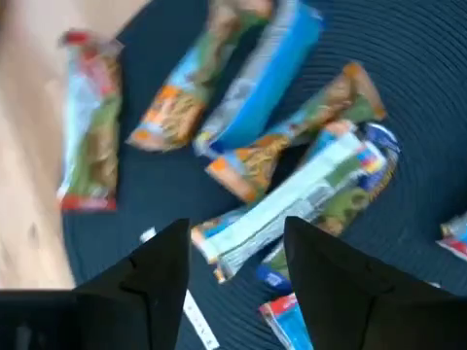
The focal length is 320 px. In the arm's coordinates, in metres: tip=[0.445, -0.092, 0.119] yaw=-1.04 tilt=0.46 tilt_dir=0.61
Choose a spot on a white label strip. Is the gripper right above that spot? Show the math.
White label strip: at (193, 312)
Going straight down, the gripper lands at: (234, 223)
Offset right in the image ≈ -0.029 m
Offset up in the image ≈ -0.063 m
Image right, in the arm's axes = (cos(yaw), sin(yaw)) = (cos(-1.04), sin(-1.04)) = (0.506, -0.862)
Image up, in the arm's axes = (-sin(yaw), cos(yaw)) = (0.862, 0.506)
Move = offset right · image right + offset up · image up = -0.029 · (0.506, -0.862) + (-0.063) · (0.862, 0.506) = (-0.069, -0.007) m
Target = tip + move = (0.445, -0.092) + (-0.069, -0.007) = (0.376, -0.099) m
Length of the move = √((-0.069)² + (-0.007)²) = 0.069 m
Lined up (within 0.02 m)? 0.069 ≥ 0.02, so no
